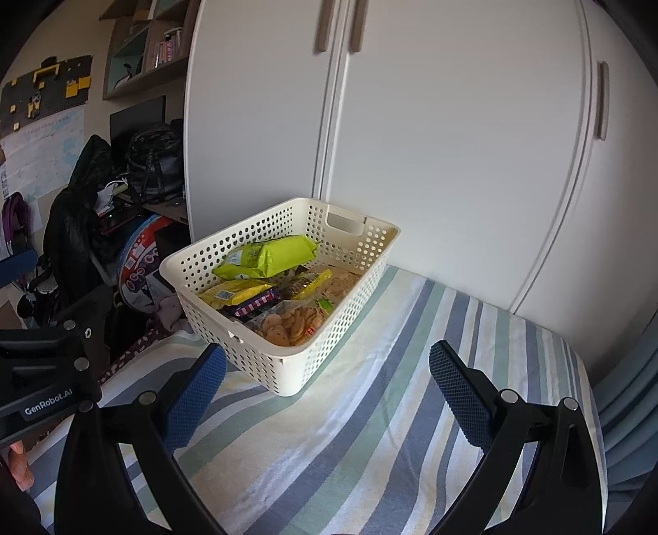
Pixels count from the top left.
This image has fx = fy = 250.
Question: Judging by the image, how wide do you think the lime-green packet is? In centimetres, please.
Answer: 4.4 centimetres

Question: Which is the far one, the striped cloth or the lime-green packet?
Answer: the lime-green packet

